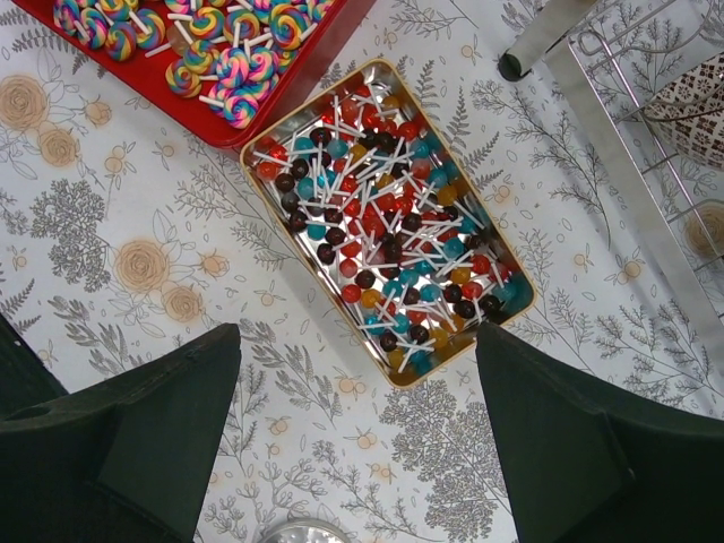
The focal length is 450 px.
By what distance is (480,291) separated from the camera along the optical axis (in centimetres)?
32.4

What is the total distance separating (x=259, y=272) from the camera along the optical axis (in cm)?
33.4

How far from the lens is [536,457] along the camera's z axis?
100 mm

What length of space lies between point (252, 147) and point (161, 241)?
10.7 centimetres

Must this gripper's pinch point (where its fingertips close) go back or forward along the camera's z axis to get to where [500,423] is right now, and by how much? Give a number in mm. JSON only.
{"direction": "back", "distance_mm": 23}

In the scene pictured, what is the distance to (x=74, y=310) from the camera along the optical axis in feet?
1.098

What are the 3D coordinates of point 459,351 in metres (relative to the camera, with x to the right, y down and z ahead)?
(0.064, 0.049, 0.291)

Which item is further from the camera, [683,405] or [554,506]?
[683,405]

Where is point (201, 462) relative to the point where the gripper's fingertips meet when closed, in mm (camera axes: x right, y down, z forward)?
(-41, 30, -33)

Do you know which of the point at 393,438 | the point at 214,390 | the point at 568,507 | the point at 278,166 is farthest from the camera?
the point at 393,438

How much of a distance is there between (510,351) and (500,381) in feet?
0.043

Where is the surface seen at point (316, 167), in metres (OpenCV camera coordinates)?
(-0.032, -0.074, 0.304)

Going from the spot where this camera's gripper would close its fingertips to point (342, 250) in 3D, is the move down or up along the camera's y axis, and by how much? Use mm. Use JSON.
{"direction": "up", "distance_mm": 38}

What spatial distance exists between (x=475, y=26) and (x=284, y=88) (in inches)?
6.12

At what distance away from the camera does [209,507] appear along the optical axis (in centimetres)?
34.8

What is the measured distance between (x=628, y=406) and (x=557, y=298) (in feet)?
0.911

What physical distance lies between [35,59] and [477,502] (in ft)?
1.553

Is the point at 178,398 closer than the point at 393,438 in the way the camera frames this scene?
Yes

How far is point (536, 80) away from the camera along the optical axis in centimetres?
32.6

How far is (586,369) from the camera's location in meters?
0.344

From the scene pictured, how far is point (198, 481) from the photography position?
11.4 cm

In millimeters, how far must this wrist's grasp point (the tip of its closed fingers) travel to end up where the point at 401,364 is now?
170

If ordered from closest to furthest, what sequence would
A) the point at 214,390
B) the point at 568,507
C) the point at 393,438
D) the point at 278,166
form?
the point at 568,507, the point at 214,390, the point at 278,166, the point at 393,438

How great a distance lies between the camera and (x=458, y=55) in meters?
0.324

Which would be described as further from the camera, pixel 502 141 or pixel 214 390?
pixel 502 141

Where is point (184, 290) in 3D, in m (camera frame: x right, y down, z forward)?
(-0.134, 0.010, 0.335)

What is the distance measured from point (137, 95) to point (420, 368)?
0.284 metres
